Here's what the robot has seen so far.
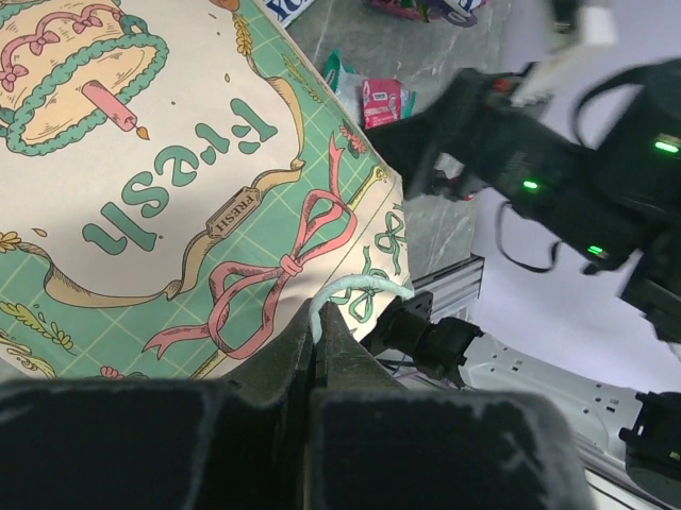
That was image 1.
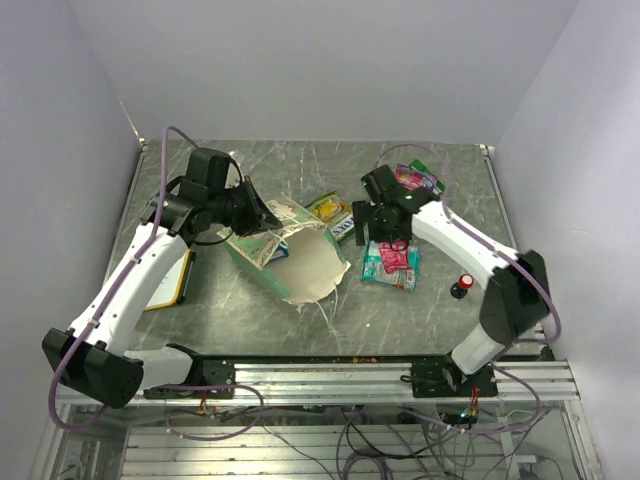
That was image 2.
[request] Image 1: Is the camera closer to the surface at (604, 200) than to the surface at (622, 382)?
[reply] Yes.
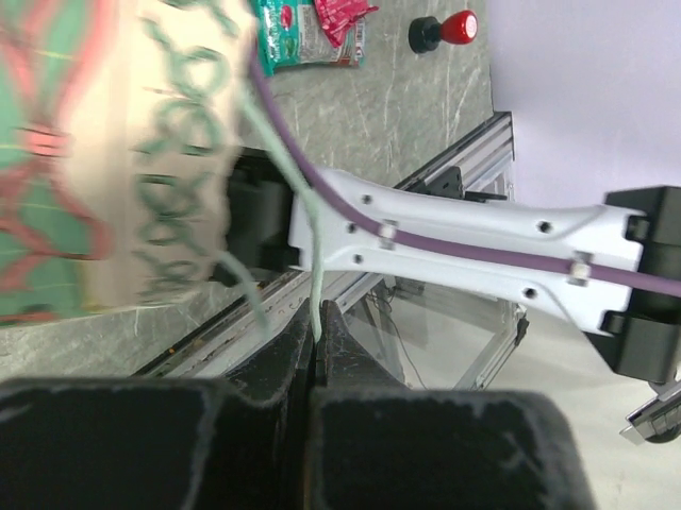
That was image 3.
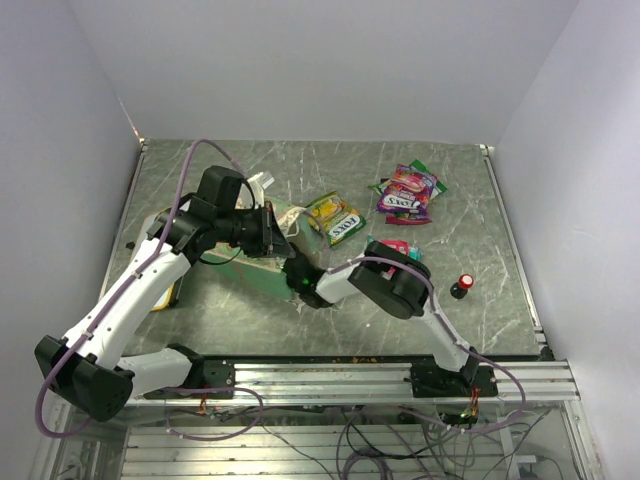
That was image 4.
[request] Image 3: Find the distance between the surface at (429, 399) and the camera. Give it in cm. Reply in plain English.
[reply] Roughly 3.6 cm from the viewpoint.
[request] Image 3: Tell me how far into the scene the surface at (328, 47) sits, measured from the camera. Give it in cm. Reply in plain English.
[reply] Estimated at 39.5 cm.
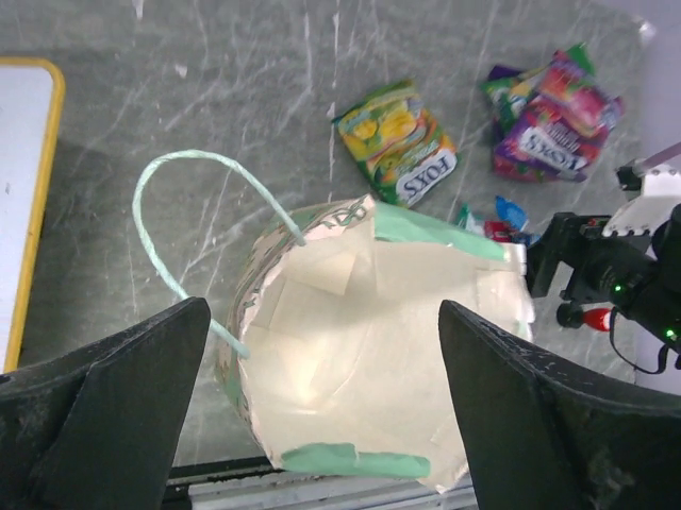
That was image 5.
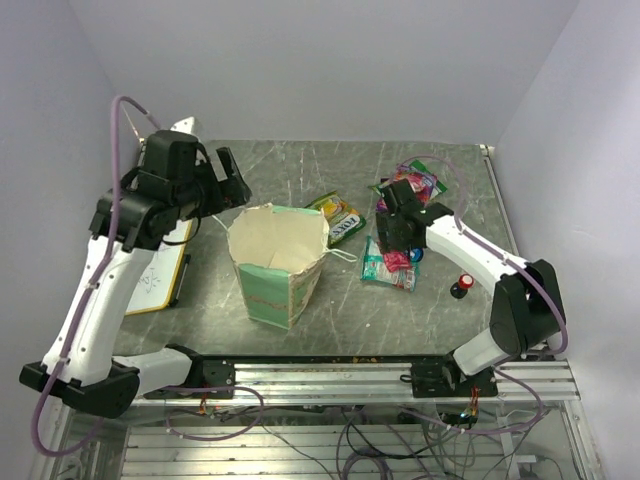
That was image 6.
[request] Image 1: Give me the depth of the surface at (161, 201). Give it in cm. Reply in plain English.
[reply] 15.6 cm.
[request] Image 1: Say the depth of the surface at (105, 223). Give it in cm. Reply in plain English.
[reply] About 15.1 cm from the camera.
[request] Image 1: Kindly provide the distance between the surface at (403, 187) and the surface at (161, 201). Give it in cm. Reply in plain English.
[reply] ~20.3 cm
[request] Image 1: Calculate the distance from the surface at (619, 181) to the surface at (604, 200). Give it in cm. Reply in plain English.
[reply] They're about 2.9 cm apart.
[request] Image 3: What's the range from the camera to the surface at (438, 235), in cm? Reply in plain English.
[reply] Approximately 22.0 cm.
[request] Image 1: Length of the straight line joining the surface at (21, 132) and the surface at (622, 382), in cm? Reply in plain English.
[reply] Around 87.8 cm.
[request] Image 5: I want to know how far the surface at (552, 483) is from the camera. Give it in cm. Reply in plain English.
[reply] Roughly 7.9 cm from the viewpoint.
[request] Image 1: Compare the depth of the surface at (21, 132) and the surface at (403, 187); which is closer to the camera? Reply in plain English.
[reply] It looks like the surface at (21, 132) is nearer.
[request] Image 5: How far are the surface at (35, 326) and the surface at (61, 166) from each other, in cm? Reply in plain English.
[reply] I get 15.9 cm.
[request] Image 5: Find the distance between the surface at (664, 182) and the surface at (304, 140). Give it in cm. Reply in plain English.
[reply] My estimate is 37.0 cm.
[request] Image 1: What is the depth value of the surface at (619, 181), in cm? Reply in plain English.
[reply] The camera is 23.1 cm from the surface at (619, 181).
